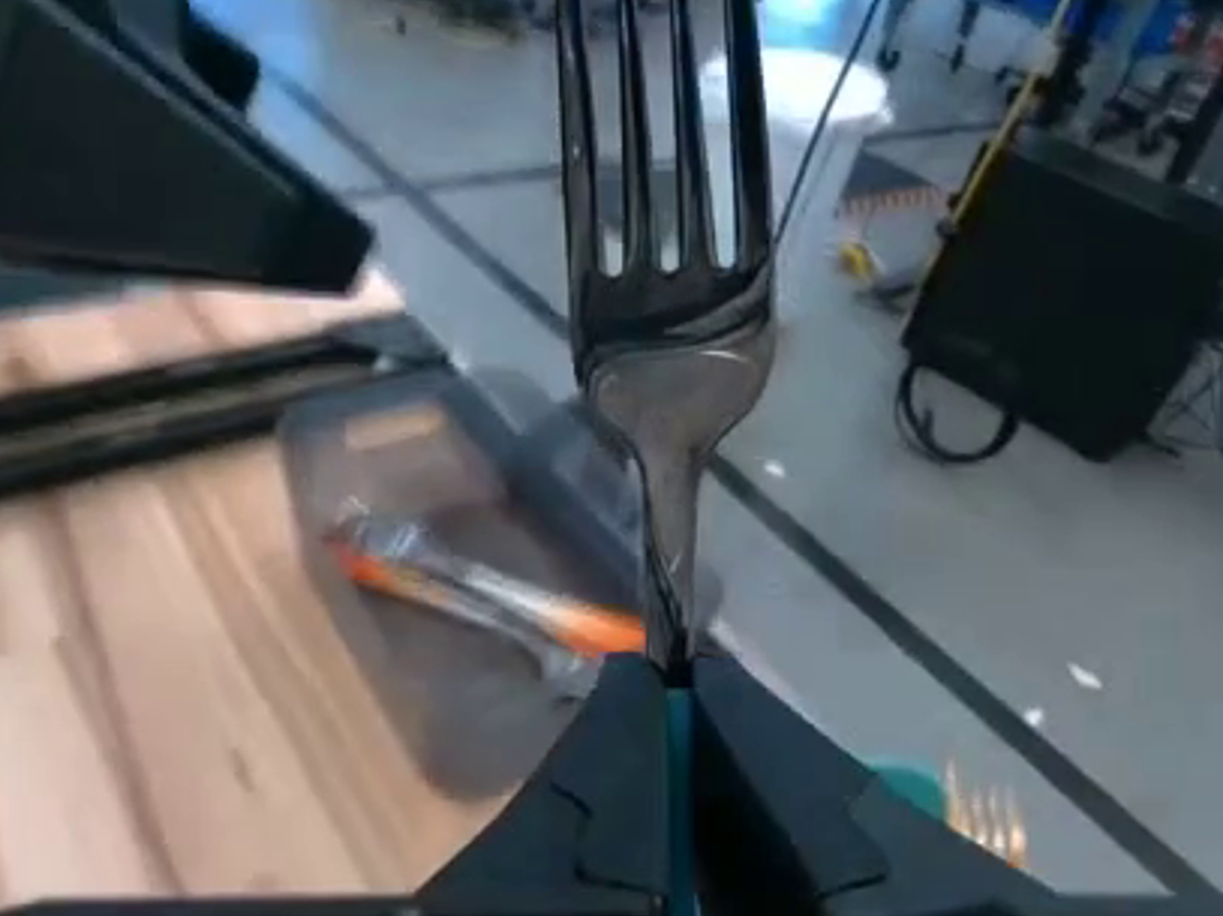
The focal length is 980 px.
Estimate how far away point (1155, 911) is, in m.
0.035
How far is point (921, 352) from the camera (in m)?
2.359
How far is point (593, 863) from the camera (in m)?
0.061
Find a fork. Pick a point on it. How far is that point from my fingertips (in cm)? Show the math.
Where the fingertips would meet: at (684, 689), depth: about 10.9 cm
Fork: at (668, 325), depth: about 10.5 cm
Ahead = object depth - fingertip depth = 10.5 - 10.9 = -0.4 cm
Right of the fingertips: about -0.2 cm
Down from the fingertips: about -4.0 cm
Total distance = sqrt(ahead^2 + right^2 + down^2) = sqrt((-0.4)^2 + (-0.2)^2 + (-4.0)^2) = 4.0 cm
